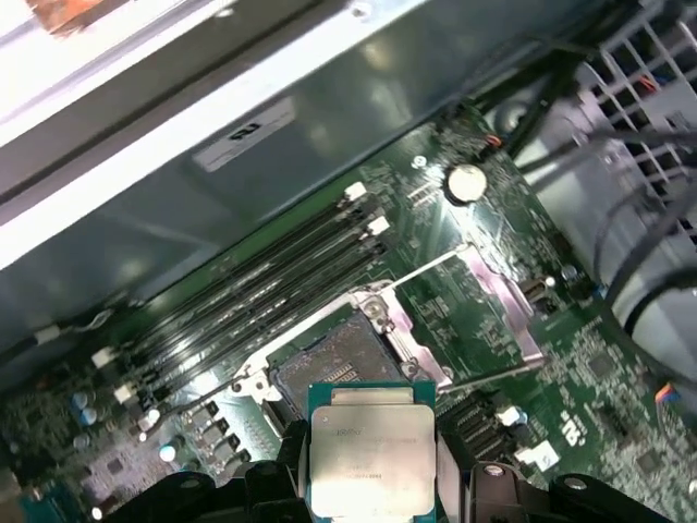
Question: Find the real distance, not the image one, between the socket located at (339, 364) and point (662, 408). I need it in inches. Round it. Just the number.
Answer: 7

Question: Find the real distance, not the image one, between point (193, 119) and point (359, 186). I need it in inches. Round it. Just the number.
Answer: 5

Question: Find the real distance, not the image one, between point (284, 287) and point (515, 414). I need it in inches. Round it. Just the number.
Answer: 5

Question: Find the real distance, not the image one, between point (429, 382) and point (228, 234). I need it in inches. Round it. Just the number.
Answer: 5

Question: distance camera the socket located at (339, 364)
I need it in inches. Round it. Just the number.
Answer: 9

